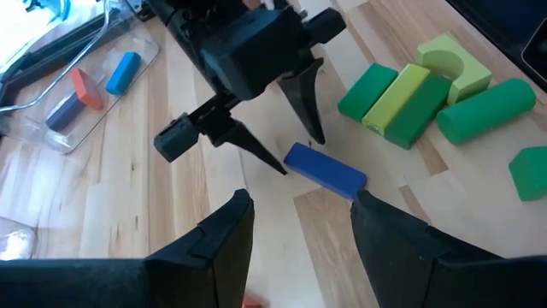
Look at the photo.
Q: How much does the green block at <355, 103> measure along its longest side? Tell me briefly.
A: About 0.064 m.
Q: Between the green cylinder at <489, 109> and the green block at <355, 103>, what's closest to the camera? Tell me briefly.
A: The green cylinder, I think.
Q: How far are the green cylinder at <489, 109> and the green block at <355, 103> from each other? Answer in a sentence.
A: The distance is about 0.106 m.
